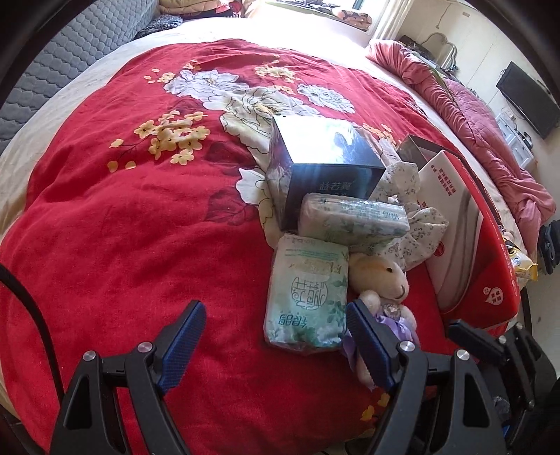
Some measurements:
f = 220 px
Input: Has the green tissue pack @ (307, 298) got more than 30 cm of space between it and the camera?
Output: No.
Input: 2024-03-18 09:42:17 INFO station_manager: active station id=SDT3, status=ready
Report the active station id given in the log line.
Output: The active station id is SDT3.
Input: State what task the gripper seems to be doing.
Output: picking up or sorting items from a pile
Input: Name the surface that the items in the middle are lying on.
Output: a red floral fabric
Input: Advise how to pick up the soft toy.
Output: Grip it gently around the body so the soft toy isn't squashed or pulled out of shape.
